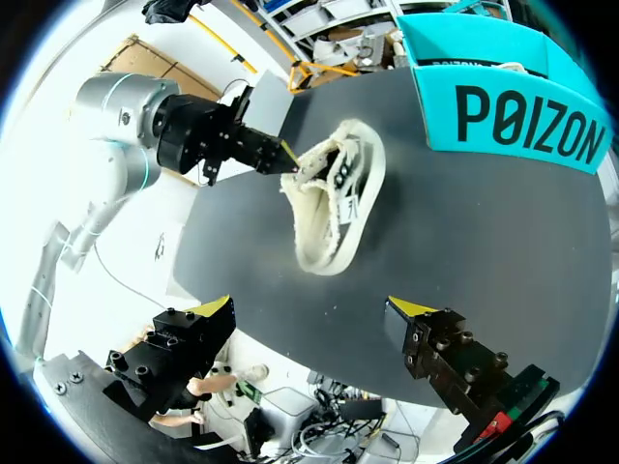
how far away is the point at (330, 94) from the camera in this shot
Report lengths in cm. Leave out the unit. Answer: 46.8
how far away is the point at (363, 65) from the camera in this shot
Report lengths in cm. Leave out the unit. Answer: 122.1
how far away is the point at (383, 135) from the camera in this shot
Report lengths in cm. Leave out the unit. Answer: 33.2
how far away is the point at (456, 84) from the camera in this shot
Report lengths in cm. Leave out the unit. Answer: 14.2
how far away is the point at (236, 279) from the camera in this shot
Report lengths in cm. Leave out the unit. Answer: 41.3
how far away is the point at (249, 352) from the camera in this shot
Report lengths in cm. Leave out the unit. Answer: 121.0
